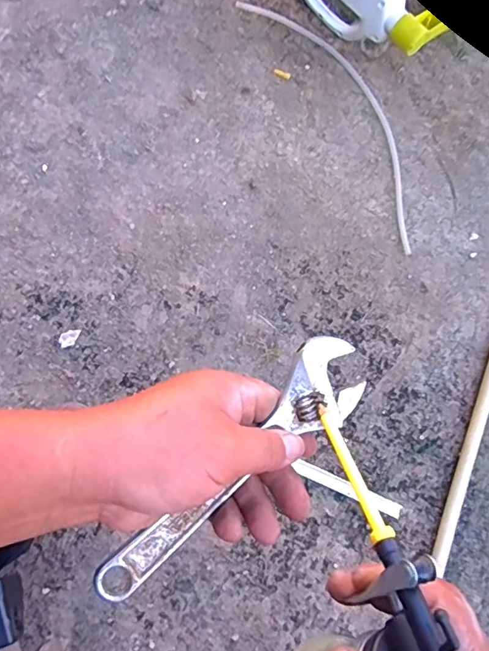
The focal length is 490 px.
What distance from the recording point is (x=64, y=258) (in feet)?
2.50

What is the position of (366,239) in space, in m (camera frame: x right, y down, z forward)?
(0.198, -0.139, 0.800)

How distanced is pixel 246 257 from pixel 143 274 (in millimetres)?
163

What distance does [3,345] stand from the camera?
723mm

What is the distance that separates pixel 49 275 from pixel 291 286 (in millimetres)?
376

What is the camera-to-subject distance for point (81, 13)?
0.83 metres

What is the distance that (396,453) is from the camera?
728 mm

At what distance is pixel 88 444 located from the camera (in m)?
0.23

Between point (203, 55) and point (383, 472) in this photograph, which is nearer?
point (383, 472)

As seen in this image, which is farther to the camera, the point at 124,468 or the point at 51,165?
the point at 51,165

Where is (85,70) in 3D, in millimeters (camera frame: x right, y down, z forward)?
(-266, -426, 824)

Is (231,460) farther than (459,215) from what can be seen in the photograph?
No

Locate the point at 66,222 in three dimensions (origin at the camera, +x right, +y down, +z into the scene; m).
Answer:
(-0.282, -0.164, 0.775)

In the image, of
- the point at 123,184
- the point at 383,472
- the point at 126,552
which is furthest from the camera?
the point at 123,184

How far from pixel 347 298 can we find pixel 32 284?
491 mm

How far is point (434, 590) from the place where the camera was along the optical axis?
233 millimetres

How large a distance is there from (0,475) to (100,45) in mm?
830

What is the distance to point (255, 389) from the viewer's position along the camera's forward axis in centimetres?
28.2

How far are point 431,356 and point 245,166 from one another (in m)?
0.43

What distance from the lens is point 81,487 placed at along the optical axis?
0.22 meters

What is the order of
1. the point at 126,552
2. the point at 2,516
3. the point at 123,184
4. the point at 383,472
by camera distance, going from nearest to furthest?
the point at 2,516
the point at 126,552
the point at 383,472
the point at 123,184

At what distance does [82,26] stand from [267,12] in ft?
1.05

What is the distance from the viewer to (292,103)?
840 millimetres
